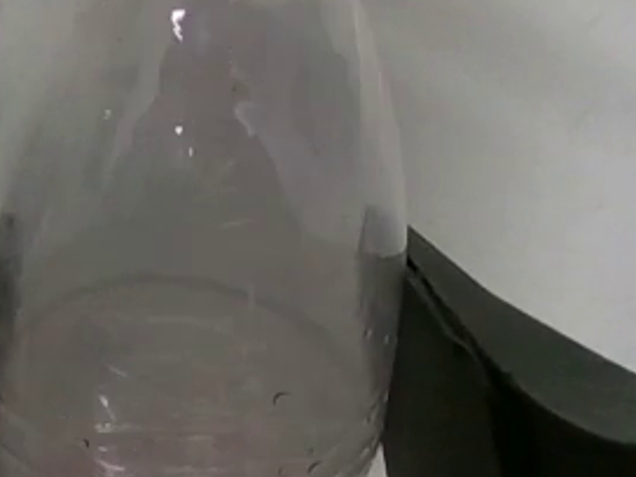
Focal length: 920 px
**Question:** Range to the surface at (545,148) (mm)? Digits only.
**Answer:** 182

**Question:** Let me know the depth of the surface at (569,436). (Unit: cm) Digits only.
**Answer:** 6.8

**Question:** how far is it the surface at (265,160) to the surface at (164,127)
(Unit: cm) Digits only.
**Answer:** 1.3

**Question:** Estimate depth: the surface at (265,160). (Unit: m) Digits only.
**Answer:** 0.110

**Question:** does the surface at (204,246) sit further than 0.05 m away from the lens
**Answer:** yes

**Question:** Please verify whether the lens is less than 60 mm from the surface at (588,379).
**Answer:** no

